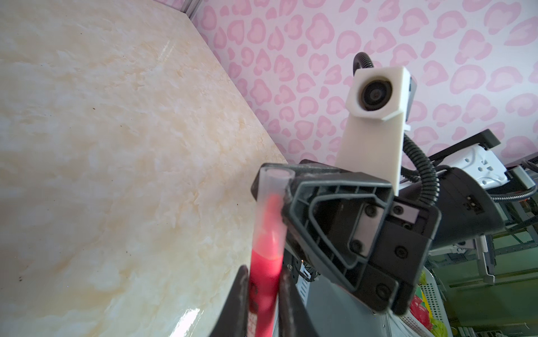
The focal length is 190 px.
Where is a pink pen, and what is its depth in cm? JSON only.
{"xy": [269, 228], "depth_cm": 8.0}
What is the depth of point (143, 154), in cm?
31.0
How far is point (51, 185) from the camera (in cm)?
21.4
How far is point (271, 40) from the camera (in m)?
0.651
